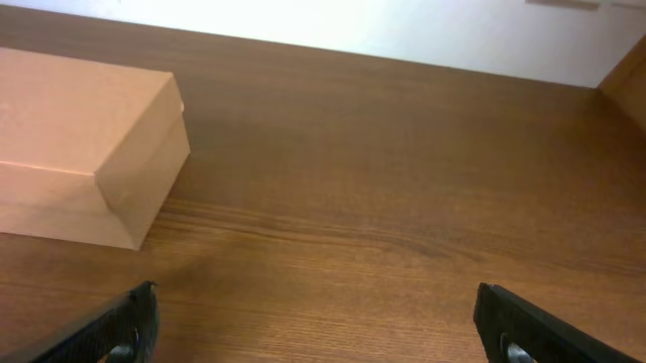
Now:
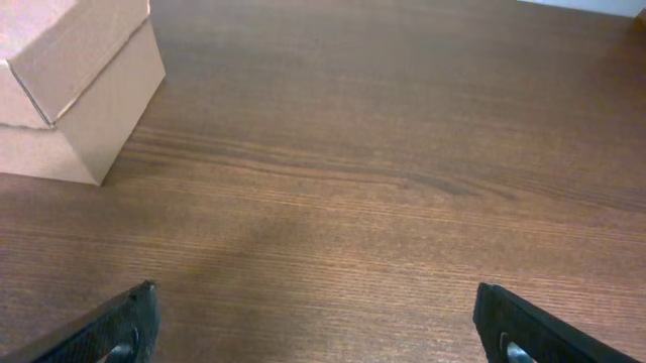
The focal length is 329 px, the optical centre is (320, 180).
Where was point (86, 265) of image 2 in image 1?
hidden
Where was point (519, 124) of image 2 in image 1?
[488, 191]
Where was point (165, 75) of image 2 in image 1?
[189, 152]
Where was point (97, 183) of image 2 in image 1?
[136, 248]
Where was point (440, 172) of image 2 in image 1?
[418, 237]
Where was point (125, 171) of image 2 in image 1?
[158, 238]
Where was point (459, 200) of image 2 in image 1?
[434, 261]
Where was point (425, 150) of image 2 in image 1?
[406, 217]
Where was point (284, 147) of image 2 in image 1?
[287, 216]
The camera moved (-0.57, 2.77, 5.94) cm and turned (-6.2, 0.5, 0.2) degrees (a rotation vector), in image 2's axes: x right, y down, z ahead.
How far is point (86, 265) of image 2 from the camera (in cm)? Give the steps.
In image 1: hidden, so can't triangulate
Estimated depth: about 19.9 cm
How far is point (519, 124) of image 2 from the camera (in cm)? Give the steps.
In image 1: (488, 191)
Lens distortion: small
Corrected for the turn = (488, 191) rotated by (6.2, -0.5, -0.2) degrees = (485, 155)
Parallax in x = 485 - 519 = -34 px
Pixels from centre = 485 - 320 = 165 px
Depth = (focal length * move right - pixels from centre * move ahead) / parallax = (329 * (-0.57) - 165 * 5.94) / (-34) = (-187.53 - 980.1) / (-34) = -1167.63 / (-34) = 34.3 cm
